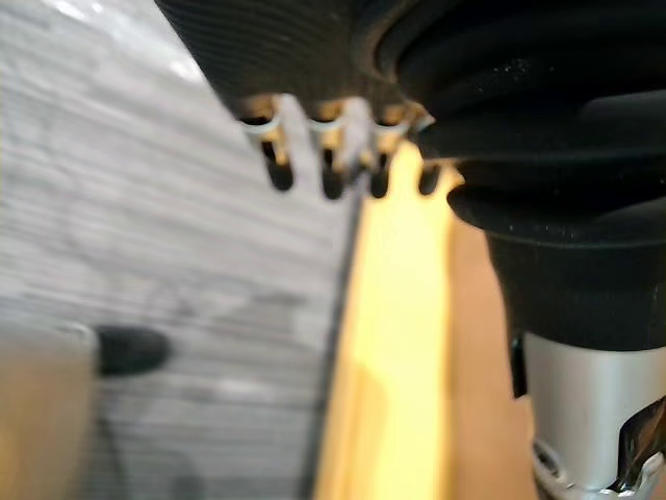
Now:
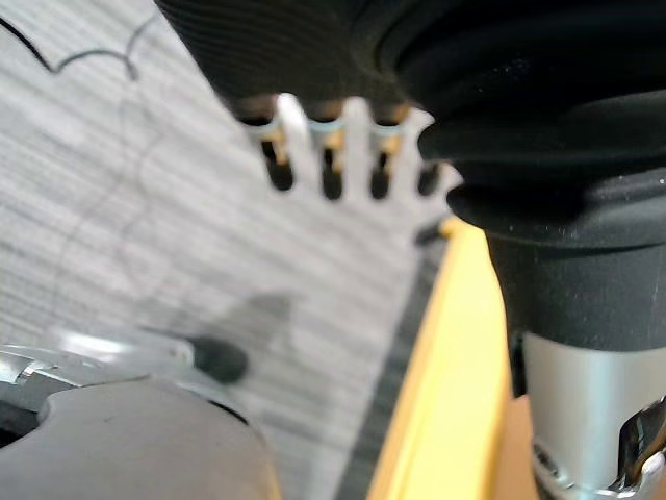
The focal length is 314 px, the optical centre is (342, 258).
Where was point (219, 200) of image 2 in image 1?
[87, 166]
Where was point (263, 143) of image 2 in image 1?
on the gripper
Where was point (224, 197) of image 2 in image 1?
[93, 162]
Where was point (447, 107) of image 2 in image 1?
on the gripper
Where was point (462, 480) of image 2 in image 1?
[419, 406]
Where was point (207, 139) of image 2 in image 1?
[57, 95]
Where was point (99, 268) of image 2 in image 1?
out of view
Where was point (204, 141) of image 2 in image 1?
[53, 98]
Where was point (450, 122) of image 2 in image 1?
on the gripper
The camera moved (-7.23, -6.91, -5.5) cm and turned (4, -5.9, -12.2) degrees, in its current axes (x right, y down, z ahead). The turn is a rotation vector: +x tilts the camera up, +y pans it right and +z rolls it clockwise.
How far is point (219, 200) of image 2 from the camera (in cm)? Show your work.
Match in image 1: (87, 166)
Lens distortion: small
With the camera's turn undone = (87, 166) rotated by (-4, 5.9, 12.2) degrees = (161, 151)
Shift in x = 161 - 219 = -58 px
Pixels from centre = 161 - 342 = -181 px
Depth = (focal length · move right - pixels from centre · move ahead) / shift = (314 · (-7.23) - (-181) · (-5.5)) / (-58) = (-2270.22 - 995.5) / (-58) = -3265.72 / (-58) = 56.3 cm
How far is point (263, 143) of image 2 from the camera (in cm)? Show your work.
Match in image 1: it moves with the camera, so can't triangulate
Estimated depth ≈ 13.8 cm
